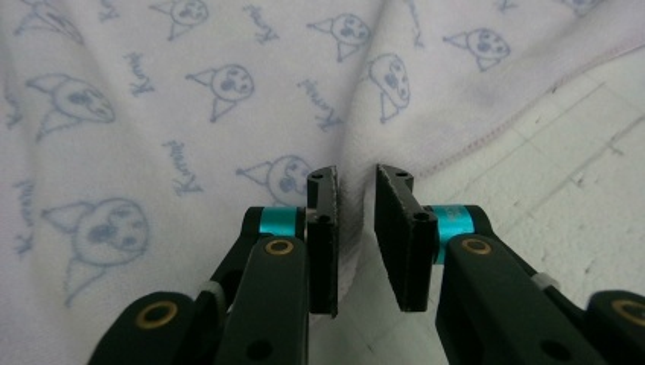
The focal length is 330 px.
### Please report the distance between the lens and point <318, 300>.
Looks like 7.8 centimeters.

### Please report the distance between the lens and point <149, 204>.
Looks like 11.6 centimeters.

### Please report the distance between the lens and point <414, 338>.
Looks like 9.8 centimeters.

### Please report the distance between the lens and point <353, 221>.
Looks like 9.7 centimeters.

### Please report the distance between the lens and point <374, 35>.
Looks like 14.3 centimeters.

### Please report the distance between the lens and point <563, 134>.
Looks like 12.8 centimeters.

